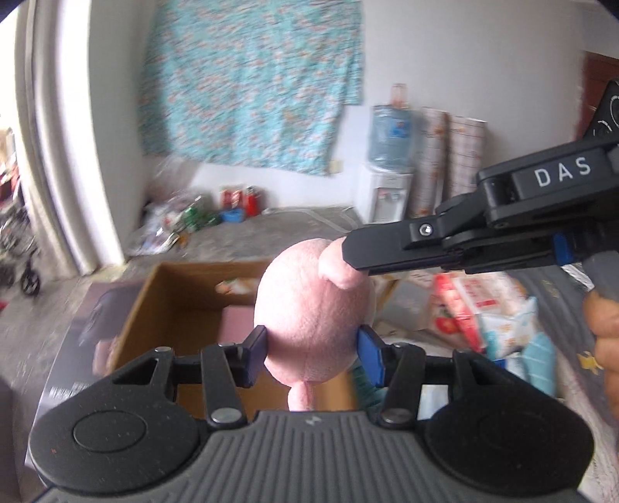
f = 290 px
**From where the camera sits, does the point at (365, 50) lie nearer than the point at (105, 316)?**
No.

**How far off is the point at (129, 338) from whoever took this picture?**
32.6 cm.

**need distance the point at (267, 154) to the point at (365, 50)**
93.9 cm.

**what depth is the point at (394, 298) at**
58.0 cm.

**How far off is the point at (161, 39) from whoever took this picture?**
118.4 cm.

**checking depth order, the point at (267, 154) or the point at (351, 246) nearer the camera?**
The point at (351, 246).

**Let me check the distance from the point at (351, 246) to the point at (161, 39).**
196.0 cm.

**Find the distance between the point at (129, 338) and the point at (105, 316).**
31.0 cm.

